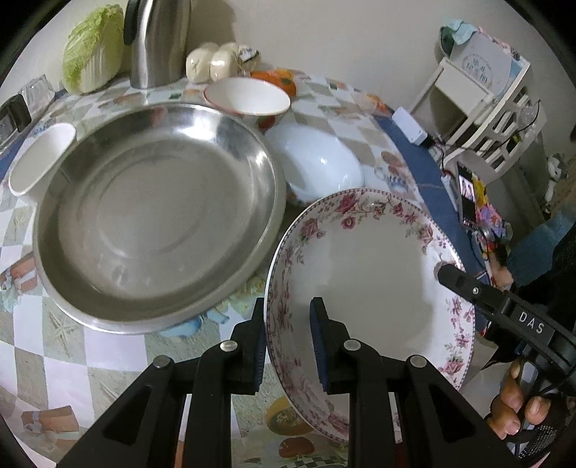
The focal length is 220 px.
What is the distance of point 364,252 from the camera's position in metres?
0.16

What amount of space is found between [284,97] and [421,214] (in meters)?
0.23

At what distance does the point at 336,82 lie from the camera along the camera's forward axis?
0.47 meters

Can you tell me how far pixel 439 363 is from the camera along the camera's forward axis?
13.2cm

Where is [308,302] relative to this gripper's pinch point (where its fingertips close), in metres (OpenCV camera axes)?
(0.013, 0.000, 0.005)

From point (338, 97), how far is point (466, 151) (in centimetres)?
35.8

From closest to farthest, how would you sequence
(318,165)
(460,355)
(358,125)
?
(460,355) → (318,165) → (358,125)

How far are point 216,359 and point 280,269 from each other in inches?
2.37

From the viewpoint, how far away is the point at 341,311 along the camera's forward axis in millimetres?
144

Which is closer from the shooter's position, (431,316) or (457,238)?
(431,316)

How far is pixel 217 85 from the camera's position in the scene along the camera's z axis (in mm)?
230

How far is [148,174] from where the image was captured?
17.9 centimetres

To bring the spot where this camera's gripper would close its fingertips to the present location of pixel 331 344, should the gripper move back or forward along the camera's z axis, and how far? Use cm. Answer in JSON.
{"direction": "back", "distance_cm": 4.9}

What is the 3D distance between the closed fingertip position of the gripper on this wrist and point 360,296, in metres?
0.06

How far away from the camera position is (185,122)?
0.20 metres

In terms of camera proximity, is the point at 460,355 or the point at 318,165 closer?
the point at 460,355

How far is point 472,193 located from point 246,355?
1.872ft

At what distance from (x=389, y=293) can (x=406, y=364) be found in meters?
0.10

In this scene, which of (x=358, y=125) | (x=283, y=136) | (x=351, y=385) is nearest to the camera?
(x=351, y=385)

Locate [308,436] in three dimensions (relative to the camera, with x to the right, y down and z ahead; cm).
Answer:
(1.7, 15.5, 13.1)

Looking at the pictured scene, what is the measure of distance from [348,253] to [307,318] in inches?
2.31

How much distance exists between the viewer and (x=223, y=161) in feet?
0.68

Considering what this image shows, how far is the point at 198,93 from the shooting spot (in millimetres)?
299

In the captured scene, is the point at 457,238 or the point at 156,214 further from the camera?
the point at 457,238

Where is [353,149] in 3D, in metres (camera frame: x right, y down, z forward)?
(0.112, -0.166, 0.337)

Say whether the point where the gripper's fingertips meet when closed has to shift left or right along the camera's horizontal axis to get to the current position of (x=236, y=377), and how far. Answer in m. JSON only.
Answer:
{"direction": "left", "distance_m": 0.018}

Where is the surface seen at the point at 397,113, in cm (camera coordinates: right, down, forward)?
(30.7, -37.2, 47.5)
